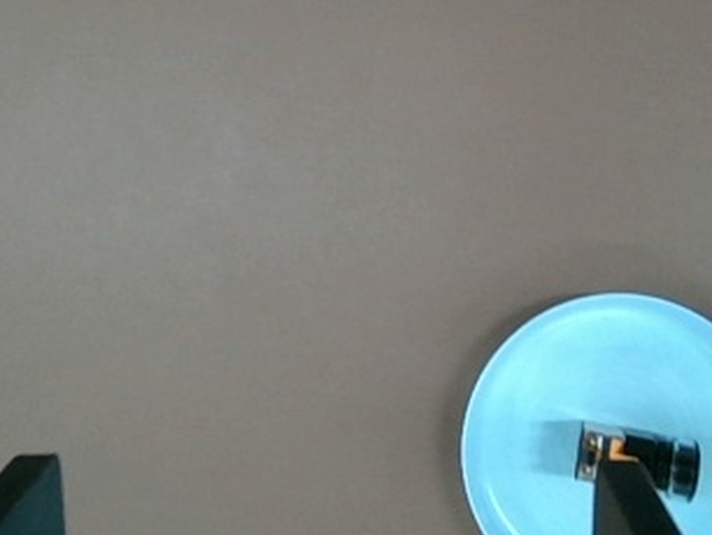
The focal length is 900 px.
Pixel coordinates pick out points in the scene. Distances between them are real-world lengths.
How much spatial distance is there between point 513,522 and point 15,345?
32.5cm

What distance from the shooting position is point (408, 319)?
1.839ft

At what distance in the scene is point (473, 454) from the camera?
1.785ft

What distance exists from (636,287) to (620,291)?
10mm

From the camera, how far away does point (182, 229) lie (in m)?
0.570

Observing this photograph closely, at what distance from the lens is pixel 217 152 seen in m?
0.568

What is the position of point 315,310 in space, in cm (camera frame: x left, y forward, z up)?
(2.5, 56.5, -2.5)

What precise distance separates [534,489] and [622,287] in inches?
5.22

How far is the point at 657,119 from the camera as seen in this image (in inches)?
21.51

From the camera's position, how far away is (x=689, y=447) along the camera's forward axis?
52.2cm

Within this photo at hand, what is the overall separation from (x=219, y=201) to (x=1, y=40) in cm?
17.9

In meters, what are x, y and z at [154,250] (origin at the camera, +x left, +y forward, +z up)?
(0.126, 0.572, 0.012)

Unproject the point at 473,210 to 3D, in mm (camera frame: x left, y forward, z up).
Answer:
(-73, 556, 36)

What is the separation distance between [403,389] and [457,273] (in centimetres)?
7.8

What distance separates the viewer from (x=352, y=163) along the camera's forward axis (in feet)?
1.842

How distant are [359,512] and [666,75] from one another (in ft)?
1.077

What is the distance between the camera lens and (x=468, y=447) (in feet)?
1.780

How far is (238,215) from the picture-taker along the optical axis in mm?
567
